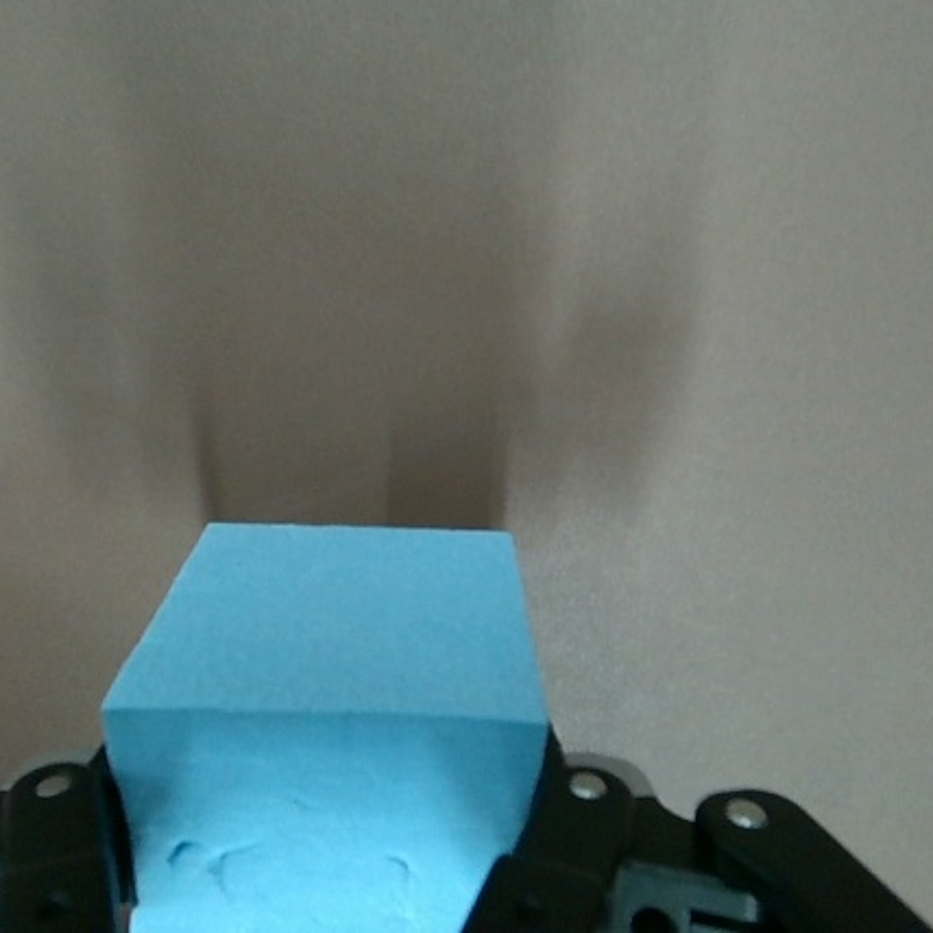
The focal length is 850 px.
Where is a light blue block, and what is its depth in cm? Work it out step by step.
Position in the image: (325, 709)
Opposite edges: (105, 728), (546, 728)
Size in pixels = 546 - 105 = 441 px
Actual size ≈ 5.9 cm
Distance = focal length × actual size / size in pixels = 850 × 5.9 / 441 = 11.4 cm
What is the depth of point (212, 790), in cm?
11.6
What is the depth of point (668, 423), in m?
0.176
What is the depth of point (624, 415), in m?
0.177
